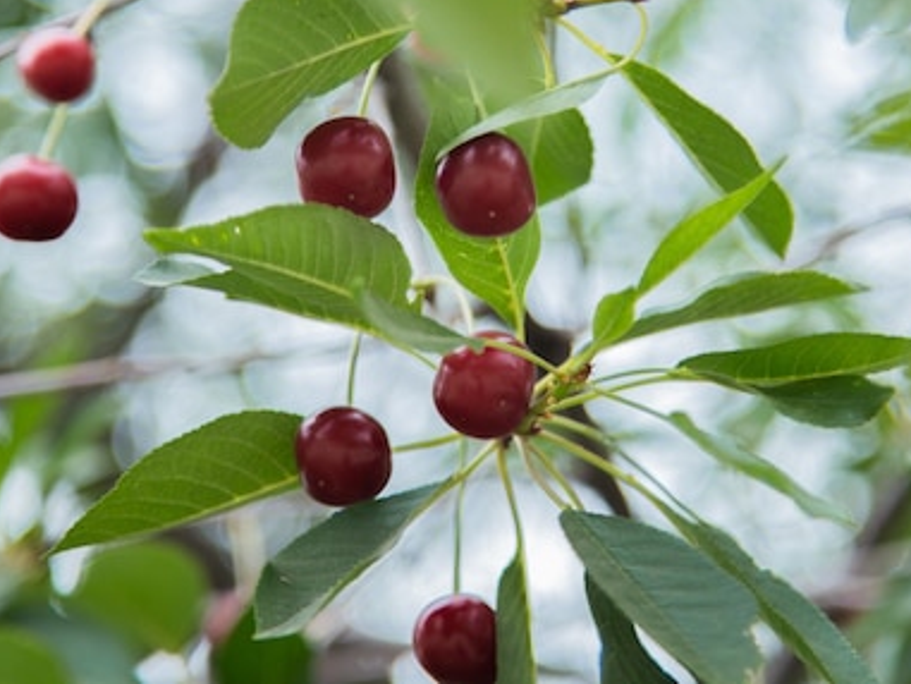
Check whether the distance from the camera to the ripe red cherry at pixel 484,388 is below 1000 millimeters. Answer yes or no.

Yes.

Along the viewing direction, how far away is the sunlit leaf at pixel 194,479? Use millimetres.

451 millimeters.

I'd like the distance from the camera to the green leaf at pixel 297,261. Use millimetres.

424 millimeters.

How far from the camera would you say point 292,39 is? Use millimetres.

430 millimeters.

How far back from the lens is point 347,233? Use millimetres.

427 millimeters.

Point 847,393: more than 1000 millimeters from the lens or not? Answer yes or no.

No.

